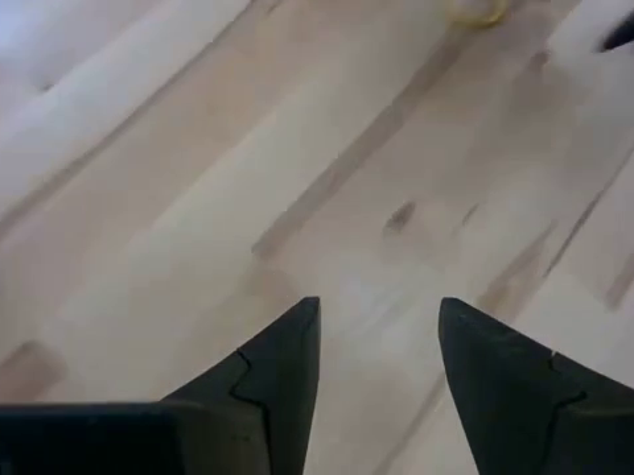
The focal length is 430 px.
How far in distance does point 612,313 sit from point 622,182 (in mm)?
81

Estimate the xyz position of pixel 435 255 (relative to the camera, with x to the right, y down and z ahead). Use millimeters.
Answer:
(64, 10, 227)

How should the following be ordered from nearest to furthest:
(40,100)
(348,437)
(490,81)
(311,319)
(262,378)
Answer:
(262,378), (311,319), (348,437), (40,100), (490,81)

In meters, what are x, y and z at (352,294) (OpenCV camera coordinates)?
(0.018, 0.029, 0.218)

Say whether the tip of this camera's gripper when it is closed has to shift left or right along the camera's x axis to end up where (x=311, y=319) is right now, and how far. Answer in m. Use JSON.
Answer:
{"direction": "left", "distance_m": 0.018}

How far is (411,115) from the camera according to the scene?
24.4 cm

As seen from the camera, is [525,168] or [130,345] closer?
[130,345]

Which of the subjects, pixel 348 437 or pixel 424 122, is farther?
pixel 424 122

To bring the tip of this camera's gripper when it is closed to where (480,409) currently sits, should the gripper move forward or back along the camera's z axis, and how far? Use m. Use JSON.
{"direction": "back", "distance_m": 0.028}

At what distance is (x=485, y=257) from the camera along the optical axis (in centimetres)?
23.0

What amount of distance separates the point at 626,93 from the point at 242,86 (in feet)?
0.796

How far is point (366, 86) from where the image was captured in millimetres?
245

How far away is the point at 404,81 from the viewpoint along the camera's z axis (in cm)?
24.9

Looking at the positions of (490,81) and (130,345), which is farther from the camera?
(490,81)

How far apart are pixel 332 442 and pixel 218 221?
0.122 metres

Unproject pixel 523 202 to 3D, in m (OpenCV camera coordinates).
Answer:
(0.119, -0.020, 0.239)

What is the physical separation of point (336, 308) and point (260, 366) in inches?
5.88

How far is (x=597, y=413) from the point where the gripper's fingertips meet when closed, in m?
0.061

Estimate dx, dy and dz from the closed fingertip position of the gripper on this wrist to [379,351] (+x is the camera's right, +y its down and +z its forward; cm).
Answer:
(1.5, 3.7, 10.5)

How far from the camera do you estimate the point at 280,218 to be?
224 mm

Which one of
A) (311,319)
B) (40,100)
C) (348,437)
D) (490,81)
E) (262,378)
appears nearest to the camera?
(262,378)

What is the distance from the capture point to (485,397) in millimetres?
77

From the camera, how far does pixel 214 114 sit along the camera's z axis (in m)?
0.233

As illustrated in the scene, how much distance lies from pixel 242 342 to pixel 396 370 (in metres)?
0.078

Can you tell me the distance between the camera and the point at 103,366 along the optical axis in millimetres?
201

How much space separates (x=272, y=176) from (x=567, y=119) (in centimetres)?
18.4

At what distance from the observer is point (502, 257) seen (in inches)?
9.09
